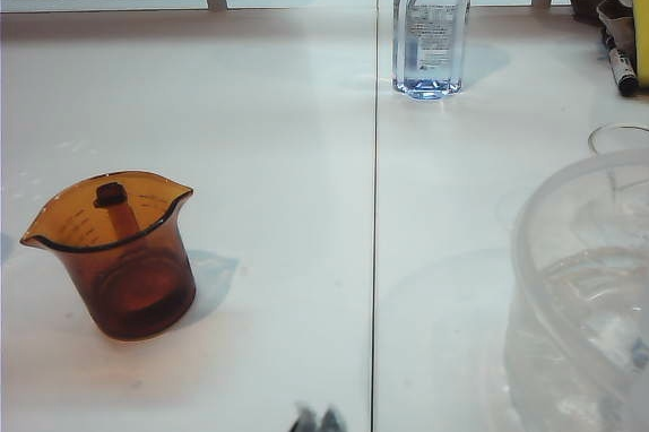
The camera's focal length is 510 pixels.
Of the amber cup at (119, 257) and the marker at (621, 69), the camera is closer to the amber cup.
